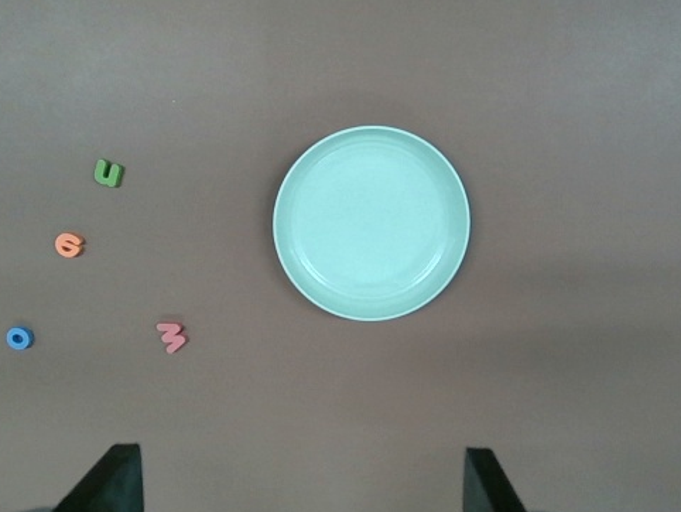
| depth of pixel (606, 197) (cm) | 57.0 |
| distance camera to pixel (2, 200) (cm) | 57.2 |
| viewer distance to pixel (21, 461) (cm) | 63.5 |
